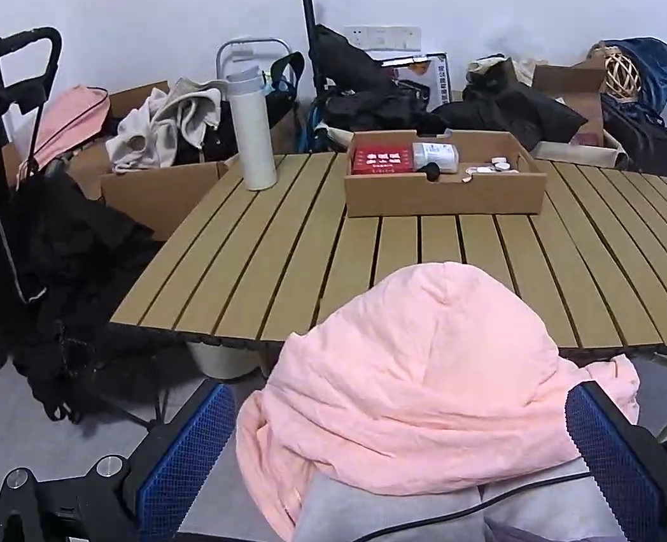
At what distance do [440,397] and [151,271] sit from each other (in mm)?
463

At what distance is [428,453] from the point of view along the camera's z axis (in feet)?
0.845

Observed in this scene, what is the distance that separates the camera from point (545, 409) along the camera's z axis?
9.61 inches

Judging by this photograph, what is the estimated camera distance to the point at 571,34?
0.939 meters

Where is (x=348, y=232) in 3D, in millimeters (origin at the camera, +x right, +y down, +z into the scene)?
(21, -57, 573)

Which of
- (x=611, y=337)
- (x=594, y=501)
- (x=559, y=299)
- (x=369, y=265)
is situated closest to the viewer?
(x=594, y=501)

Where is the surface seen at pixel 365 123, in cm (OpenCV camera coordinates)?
(7.0, -36.3, 92.2)

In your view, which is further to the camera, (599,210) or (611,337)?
(599,210)

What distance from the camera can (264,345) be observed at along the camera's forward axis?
42.1 centimetres

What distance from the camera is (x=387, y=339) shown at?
33.1 centimetres

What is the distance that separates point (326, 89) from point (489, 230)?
73.2 cm

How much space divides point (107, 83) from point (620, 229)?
182.5cm

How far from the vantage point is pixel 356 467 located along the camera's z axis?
272mm

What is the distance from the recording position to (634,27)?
2.754ft

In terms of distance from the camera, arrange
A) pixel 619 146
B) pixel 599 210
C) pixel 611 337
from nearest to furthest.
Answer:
pixel 611 337, pixel 599 210, pixel 619 146

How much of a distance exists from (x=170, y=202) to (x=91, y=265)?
25.3 cm

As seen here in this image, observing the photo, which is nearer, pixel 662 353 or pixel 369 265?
pixel 662 353

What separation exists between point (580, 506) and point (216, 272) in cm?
50.1

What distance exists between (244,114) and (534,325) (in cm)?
56.3

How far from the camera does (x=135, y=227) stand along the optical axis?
869 mm

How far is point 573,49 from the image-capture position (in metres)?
0.967

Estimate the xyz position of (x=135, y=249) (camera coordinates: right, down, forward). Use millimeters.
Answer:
(-474, -50, 851)

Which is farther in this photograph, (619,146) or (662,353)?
(619,146)
